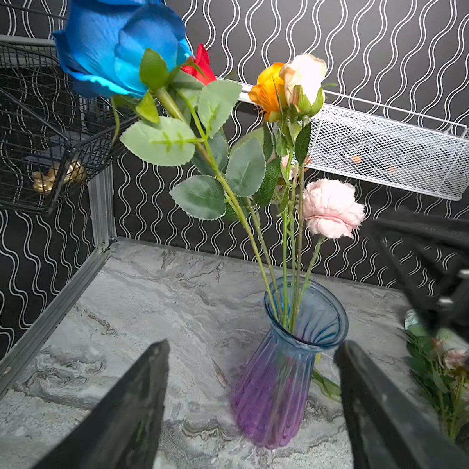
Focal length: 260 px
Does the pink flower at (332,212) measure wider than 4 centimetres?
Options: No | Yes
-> Yes
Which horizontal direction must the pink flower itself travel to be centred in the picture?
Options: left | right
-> left
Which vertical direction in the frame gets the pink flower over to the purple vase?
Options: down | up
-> down
